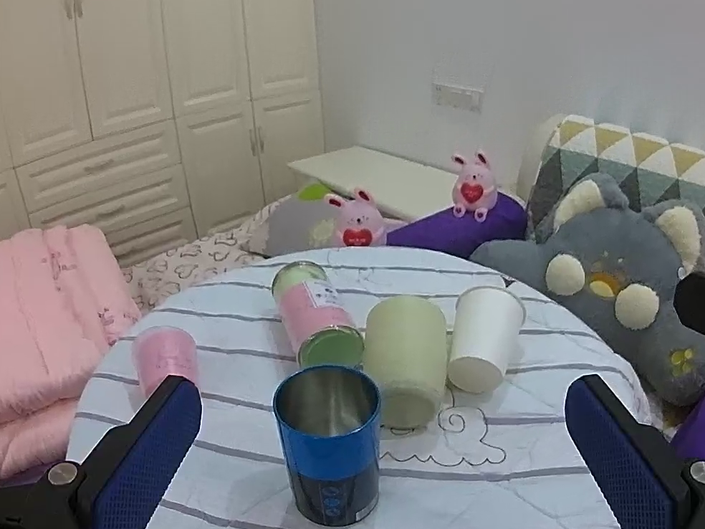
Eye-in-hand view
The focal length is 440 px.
Question: If image x increased to the left instead, would the x of the small pink cup near (x=165, y=350) minus the x of the blue metal cup near (x=327, y=408) be positive or negative?
Answer: positive

Question: If the small pink cup near (x=165, y=350) were knocked directly away from the blue metal cup near (x=327, y=408), would it slide toward the right or left edge of the picture?
Answer: left

Question: If a marble started at the white paper cup near (x=491, y=315) and rolled straight toward the right edge of the photo, would it cross the photo's centre line?
Answer: no

Question: If this image were split down the middle into two tiles, which tile would lack the white paper cup near (x=491, y=315), right or left?
Answer: left

